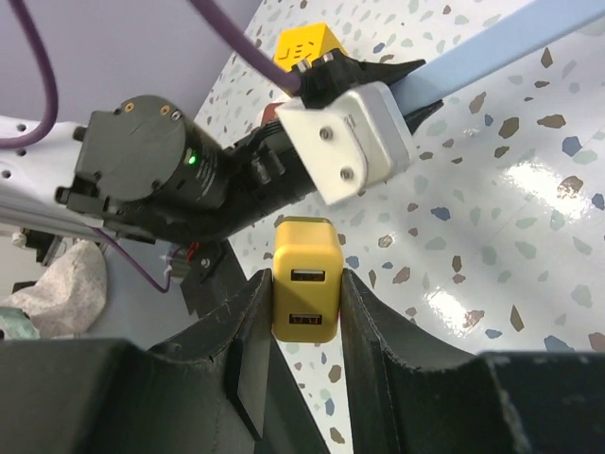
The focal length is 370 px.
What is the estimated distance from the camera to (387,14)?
432mm

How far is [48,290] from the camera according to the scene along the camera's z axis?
0.792 metres

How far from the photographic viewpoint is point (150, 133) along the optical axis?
18.1 centimetres

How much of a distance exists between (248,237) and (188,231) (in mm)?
262

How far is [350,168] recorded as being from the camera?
0.164 m

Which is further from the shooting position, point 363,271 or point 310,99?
point 363,271

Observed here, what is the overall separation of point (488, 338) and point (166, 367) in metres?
0.289

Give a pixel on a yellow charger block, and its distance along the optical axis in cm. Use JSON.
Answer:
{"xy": [302, 278], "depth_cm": 13.4}

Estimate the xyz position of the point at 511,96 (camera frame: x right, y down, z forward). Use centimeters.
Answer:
(17.0, -11.5, 31.0)

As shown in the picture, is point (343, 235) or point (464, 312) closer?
point (464, 312)

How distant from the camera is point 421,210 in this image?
345mm

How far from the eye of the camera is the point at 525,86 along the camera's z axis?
0.304 meters

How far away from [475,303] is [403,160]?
18.4 cm

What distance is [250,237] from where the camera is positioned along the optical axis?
51.6 centimetres

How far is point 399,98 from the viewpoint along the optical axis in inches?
10.99

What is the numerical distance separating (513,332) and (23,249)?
177.7 cm

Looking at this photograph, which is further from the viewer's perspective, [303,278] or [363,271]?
[363,271]

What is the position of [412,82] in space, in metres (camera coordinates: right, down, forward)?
(0.075, -0.109, 0.270)
